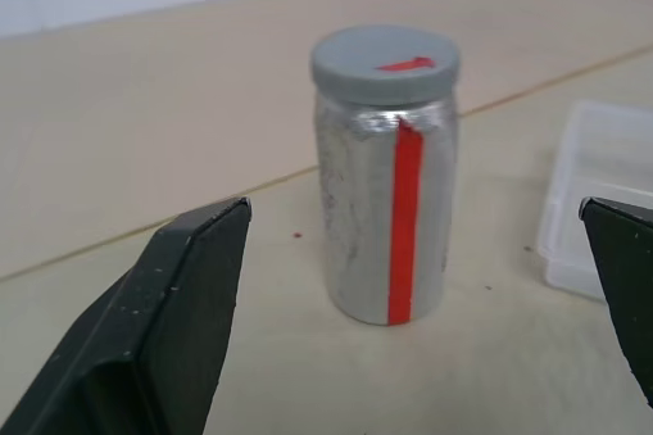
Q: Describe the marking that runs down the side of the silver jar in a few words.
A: A vertical red stripe
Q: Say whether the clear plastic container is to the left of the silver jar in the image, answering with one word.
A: No
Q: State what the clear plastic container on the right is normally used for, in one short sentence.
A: It is used for holding or storing small items.
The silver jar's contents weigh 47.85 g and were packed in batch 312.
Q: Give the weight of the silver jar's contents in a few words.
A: 47.85 g
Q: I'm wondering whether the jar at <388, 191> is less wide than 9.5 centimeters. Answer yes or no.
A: yes
